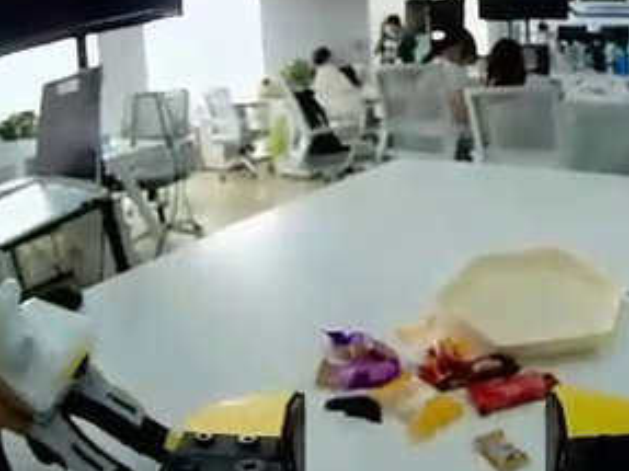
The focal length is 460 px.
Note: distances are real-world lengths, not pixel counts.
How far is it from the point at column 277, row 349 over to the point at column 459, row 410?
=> ~21.7 cm
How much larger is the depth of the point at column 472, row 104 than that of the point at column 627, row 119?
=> ~96.7 cm
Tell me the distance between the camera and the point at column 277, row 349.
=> ~51.0 cm
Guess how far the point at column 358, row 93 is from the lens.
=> ~346.9 cm
